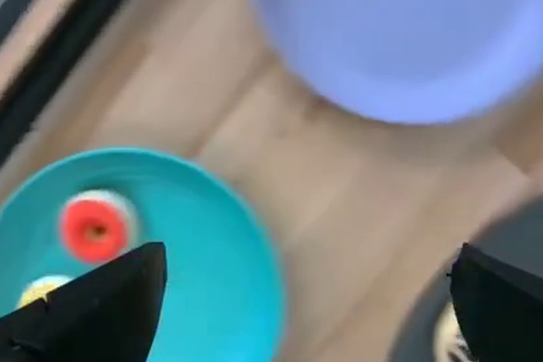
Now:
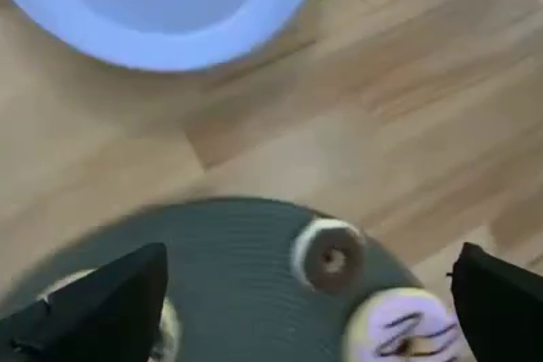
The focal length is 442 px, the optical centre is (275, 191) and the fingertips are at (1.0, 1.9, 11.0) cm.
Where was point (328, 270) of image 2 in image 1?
out of view
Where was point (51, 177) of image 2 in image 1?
[402, 228]
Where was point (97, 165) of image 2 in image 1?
[433, 205]
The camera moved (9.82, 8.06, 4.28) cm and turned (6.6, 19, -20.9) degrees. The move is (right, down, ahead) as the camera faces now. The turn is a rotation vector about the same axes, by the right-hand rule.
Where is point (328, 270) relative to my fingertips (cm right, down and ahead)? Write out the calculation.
Match in image 1: out of view, so can't triangulate
Estimated depth ≈ 29.4 cm
Right of the camera = (x − centre x) × depth / focal length = (328 − 275) × 29.4 / 442 = 3.5 cm
Down from the camera = (y − centre y) × depth / focal length = (270 − 191) × 29.4 / 442 = 5.3 cm
Offset = (right, down, depth) − fingertips = (3.5, 5.3, 29.4) − (1.0, 1.9, 11.0) = (2.5, 3.4, 18.4) cm
Between the fingers? no
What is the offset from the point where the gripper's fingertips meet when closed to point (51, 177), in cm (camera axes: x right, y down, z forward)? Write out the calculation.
Match in image 1: (402, 228)
Lens distortion: small
Corrected for the turn = (402, 228) rotated by (-6.6, -19, 20.9) degrees = (226, 294)
Disparity in x = 226 − 51 = 175 px
Pixels from centre = 226 − 275 = -49 px
Depth = (focal length × move right − pixels from centre × move ahead) / disparity = (442 × 9.82 − (-49) × 4.28) / 175 = (4340.44 − (-209.72)) / 175 = 4550.16 / 175 = 26.0 cm
Right of the camera = (x − centre x) × depth / focal length = (51 − 275) × 26.0 / 442 = -13.2 cm
Down from the camera = (y − centre y) × depth / focal length = (177 − 191) × 26.0 / 442 = -0.8 cm
Offset = (right, down, depth) − fingertips = (-13.2, -0.8, 26.0) − (1.0, 1.9, 11.0) = (-14.2, -2.7, 15.0) cm
Between the fingers? no
